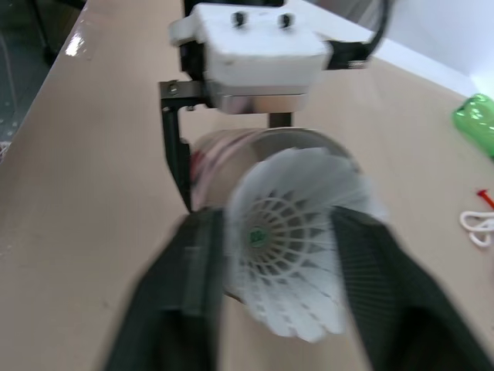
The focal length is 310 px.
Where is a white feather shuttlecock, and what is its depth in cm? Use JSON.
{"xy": [298, 193], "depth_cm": 12.0}
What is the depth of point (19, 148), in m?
0.23
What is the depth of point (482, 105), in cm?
55.3
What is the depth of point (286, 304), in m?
0.11
